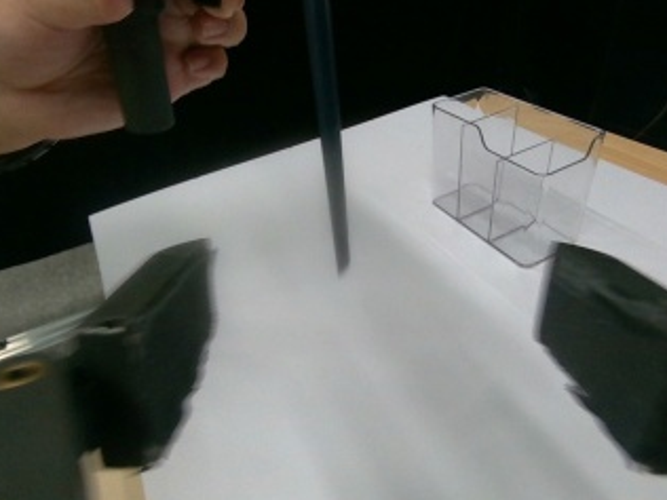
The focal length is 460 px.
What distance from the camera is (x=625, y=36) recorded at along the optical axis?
125.6cm

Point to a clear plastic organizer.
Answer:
(516, 171)

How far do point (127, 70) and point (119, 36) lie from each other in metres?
0.014

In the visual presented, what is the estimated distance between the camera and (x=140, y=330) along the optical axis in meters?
0.068

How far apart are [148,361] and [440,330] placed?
11.14 inches

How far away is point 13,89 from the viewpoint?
20.8cm

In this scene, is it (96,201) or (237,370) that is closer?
(237,370)

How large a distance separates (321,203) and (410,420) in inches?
10.17

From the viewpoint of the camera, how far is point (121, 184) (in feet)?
4.105

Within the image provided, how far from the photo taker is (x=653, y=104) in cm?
132.1

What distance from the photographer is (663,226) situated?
38.8 cm

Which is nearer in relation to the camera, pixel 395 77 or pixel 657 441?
pixel 657 441

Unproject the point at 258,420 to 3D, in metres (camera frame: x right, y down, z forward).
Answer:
(-0.047, 0.108, 0.290)

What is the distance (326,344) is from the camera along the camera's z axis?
0.331 meters

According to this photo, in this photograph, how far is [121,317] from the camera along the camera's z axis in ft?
0.229

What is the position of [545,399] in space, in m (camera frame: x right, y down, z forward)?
(0.129, 0.091, 0.278)

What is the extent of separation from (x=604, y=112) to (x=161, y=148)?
1.307m

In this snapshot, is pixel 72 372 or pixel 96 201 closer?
pixel 72 372
